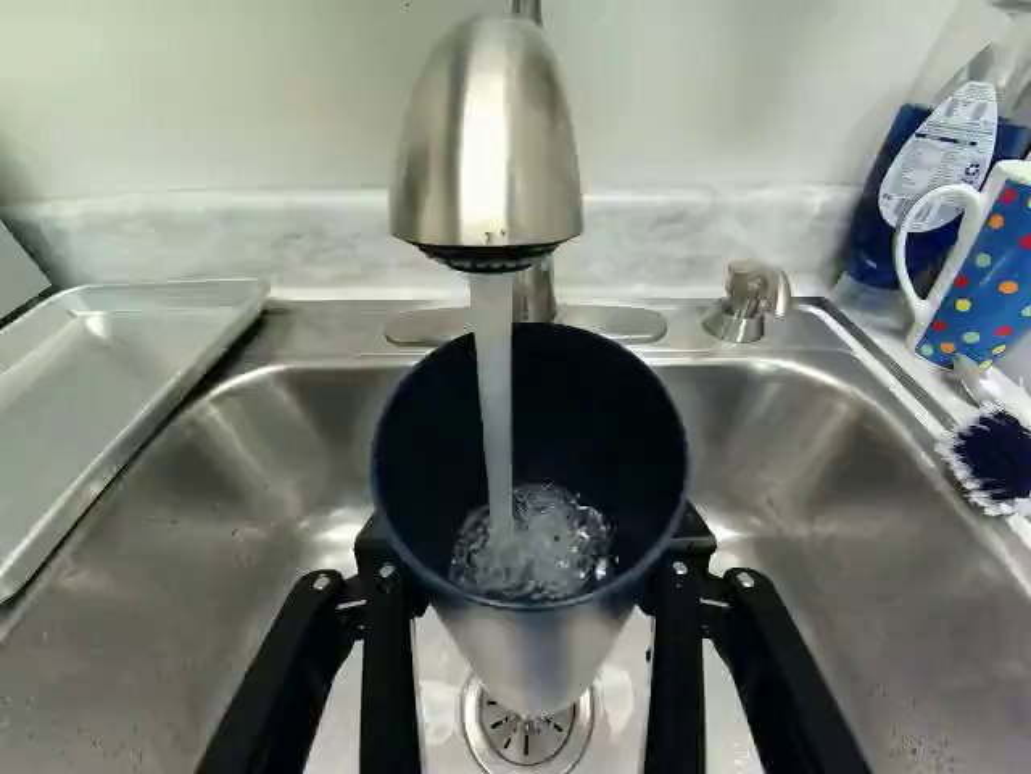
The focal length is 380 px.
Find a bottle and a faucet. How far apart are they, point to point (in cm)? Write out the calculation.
Bottle: at (946, 137), depth ≈ 25.2 cm
Faucet: at (485, 192), depth ≈ 8.7 cm
Offset in the image plane ≈ 33.7 cm
Depth offset = 25.2 - 8.7 = 16.5 cm
Total distance = √(offset in the image plane² + depth offset²) = √(33.7² + 16.5²) = 37.5 cm
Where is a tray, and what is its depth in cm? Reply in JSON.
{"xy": [99, 363], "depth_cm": 30.3}
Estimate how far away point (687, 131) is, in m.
0.322
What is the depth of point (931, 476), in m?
0.219
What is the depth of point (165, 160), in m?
0.333
